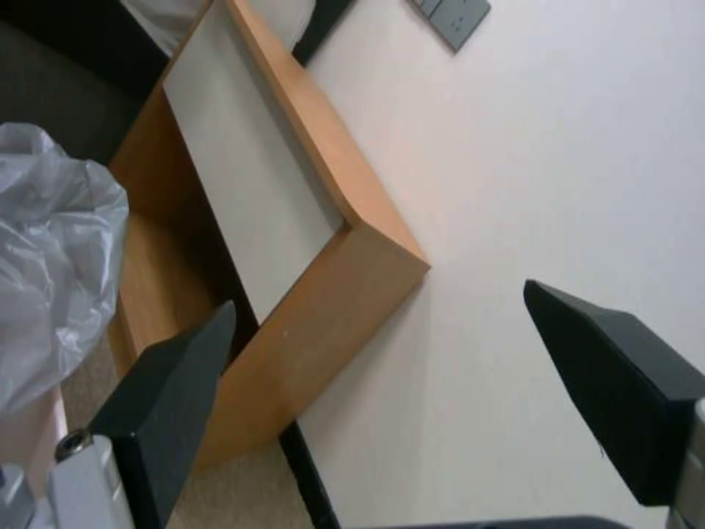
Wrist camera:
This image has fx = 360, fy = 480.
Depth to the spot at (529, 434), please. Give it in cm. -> Its depth is about 59.5 centimeters.
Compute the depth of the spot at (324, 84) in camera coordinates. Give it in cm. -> Roughly 84.8 centimeters from the viewpoint.
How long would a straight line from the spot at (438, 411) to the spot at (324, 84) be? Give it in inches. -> Roughly 23.8 inches in a straight line.
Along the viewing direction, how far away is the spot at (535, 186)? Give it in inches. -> It's about 24.5 inches away.
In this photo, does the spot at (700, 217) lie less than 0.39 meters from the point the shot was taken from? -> no
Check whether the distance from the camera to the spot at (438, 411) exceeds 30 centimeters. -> yes
